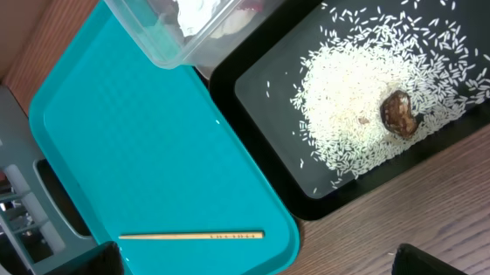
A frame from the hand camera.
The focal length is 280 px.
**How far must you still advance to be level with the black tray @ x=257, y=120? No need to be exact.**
approximately 24 cm

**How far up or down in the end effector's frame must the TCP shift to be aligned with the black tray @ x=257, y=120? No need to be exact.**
down: 3 cm

